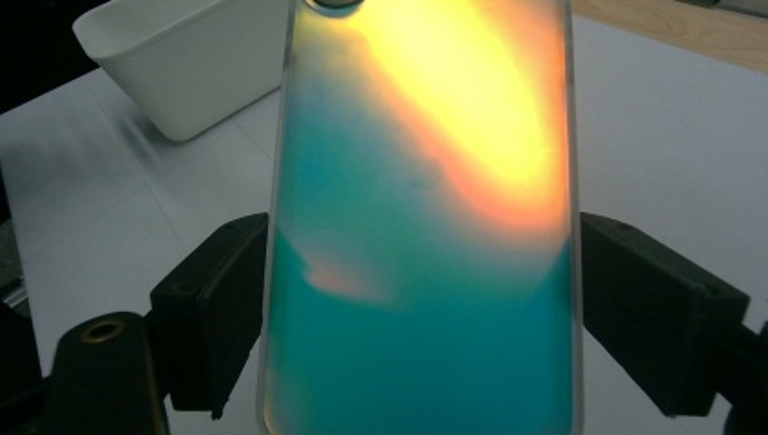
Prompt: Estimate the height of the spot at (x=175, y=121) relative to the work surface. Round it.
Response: 0.03 m

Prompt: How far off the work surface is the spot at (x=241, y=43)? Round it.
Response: 0.06 m

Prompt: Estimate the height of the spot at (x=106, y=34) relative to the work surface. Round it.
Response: 0.08 m

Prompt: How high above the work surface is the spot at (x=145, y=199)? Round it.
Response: 0.00 m

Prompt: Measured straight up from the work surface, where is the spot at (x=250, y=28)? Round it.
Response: 0.07 m

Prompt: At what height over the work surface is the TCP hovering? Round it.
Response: 0.12 m

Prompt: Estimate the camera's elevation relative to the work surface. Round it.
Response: 0.22 m

